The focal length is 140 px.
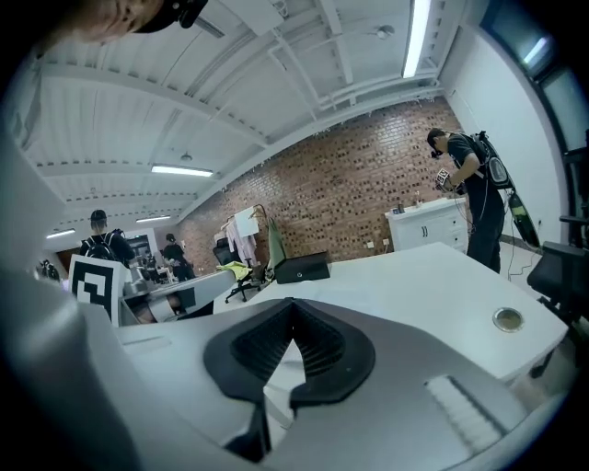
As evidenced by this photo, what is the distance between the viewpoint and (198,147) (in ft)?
6.563

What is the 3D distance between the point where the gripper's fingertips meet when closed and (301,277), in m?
0.465

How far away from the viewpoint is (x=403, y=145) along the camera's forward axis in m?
1.527

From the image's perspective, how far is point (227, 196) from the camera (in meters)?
3.123

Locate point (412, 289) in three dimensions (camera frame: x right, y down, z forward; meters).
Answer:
(0.297, 0.147, 0.274)

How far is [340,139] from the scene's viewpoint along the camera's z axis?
1.903 m

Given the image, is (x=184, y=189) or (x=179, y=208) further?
(x=179, y=208)

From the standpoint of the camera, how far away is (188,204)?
4.114m

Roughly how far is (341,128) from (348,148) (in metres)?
0.373

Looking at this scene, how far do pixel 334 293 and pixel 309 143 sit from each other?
7.873ft

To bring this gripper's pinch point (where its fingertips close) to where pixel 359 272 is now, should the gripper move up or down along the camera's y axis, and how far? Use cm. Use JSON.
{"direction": "down", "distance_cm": 10.1}

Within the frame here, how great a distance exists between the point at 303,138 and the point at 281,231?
1.718 meters

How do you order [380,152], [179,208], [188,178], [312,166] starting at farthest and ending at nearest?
[179,208] > [188,178] > [312,166] > [380,152]

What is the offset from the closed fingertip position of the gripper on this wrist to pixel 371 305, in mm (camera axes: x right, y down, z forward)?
(190, 127, 179)

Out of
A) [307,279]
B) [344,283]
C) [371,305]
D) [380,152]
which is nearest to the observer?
[371,305]

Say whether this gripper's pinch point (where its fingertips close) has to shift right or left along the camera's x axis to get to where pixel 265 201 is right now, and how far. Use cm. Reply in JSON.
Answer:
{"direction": "left", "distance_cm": 57.7}

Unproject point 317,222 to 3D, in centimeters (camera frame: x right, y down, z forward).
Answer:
(36.3, -14.9, 228.6)

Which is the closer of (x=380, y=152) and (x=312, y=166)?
(x=380, y=152)

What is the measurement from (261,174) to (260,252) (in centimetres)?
162.1

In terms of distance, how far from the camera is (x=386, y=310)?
9.82 inches

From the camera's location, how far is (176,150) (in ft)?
5.884

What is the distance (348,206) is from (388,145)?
1118 millimetres

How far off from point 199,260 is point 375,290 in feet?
17.892

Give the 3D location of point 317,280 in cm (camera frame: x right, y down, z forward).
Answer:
(9.0, 19.3, 52.6)

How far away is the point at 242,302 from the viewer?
2040mm

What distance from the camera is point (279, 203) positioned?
254.6 centimetres

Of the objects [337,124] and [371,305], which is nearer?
[371,305]
